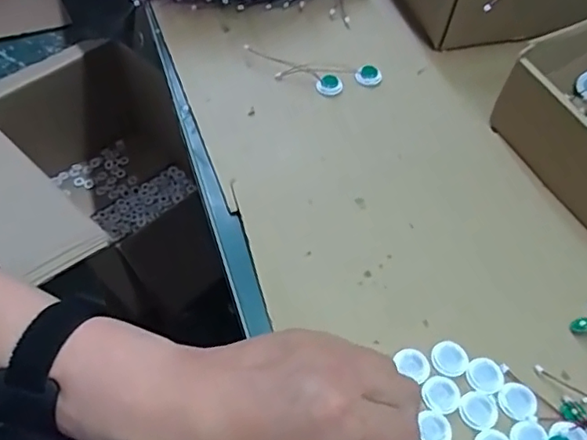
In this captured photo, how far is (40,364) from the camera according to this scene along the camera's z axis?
287 millimetres

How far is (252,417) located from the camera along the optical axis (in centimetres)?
27.8

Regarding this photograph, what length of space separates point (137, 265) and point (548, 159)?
667 mm

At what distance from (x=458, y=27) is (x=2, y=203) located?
0.813 meters

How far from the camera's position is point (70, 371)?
11.44 inches

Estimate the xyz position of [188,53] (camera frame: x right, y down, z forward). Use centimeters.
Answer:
(-9.6, -15.3, 53.1)

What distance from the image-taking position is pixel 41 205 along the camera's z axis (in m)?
1.014

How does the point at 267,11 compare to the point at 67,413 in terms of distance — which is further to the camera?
the point at 267,11

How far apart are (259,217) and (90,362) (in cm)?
17.0

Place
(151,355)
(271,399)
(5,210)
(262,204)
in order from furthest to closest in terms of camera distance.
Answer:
(5,210) → (262,204) → (151,355) → (271,399)

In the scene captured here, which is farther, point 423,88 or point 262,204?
point 423,88

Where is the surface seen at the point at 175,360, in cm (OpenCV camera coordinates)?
(-6.3, 7.5, 31.0)

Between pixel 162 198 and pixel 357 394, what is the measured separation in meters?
1.090

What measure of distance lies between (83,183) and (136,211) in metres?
0.152

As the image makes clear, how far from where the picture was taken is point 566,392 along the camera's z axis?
1.179 feet

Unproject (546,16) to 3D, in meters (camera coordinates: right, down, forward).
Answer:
(0.244, -0.197, 0.559)

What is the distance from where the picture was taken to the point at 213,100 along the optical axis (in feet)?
1.621

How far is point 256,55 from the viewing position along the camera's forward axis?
526 millimetres

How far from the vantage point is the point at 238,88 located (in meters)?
0.504

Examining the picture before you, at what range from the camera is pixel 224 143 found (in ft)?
1.529

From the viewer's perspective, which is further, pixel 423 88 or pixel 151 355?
pixel 423 88

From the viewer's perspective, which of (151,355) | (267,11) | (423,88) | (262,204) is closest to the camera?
(151,355)

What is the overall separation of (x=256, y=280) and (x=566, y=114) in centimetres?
27.5
